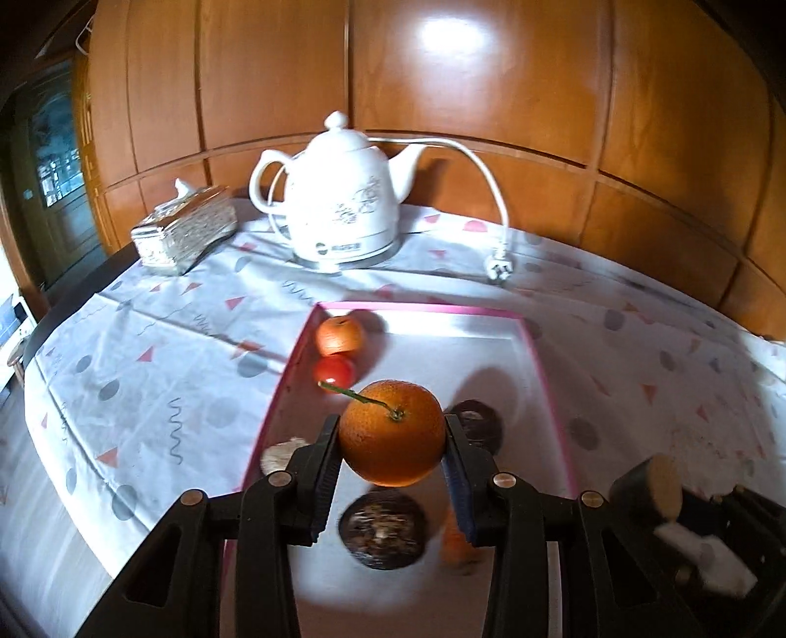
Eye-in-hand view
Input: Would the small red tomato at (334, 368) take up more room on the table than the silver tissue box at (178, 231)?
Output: No
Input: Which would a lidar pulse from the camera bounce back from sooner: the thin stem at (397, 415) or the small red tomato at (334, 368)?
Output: The thin stem
